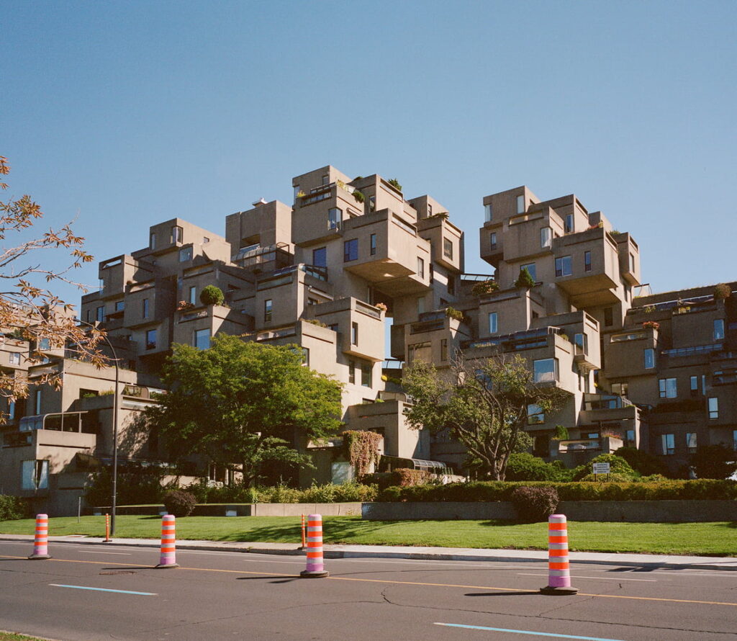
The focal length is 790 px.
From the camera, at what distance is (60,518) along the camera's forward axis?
40.4 meters

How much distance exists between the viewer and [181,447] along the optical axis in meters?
50.4

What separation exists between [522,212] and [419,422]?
41.4 m

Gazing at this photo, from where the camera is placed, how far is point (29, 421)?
47.9 metres

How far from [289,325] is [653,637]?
48.2 meters

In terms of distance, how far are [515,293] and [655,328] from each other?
11871 millimetres

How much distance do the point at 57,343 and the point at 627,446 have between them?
1827 inches

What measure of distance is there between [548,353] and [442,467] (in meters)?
10.4

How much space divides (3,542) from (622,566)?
895 inches

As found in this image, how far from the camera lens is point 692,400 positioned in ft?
189

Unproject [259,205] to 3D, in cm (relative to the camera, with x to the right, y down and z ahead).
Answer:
(-1038, -1093, 7519)

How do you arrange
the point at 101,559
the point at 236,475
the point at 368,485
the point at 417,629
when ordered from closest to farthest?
the point at 417,629
the point at 101,559
the point at 368,485
the point at 236,475

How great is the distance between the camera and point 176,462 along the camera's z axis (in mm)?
48562

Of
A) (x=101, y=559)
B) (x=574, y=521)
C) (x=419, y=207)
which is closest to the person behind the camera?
(x=101, y=559)

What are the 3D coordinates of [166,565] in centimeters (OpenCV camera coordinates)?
(-433, 525, 1695)

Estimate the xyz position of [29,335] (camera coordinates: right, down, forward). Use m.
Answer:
(-4.30, 0.19, 10.03)

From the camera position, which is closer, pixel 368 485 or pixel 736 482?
pixel 736 482

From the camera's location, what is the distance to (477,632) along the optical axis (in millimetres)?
8758

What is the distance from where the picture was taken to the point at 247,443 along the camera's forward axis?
44344 mm

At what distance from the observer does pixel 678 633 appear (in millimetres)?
8539

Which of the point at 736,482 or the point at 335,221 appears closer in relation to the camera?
the point at 736,482

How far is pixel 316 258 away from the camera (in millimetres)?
64812

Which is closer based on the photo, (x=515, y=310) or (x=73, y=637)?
(x=73, y=637)
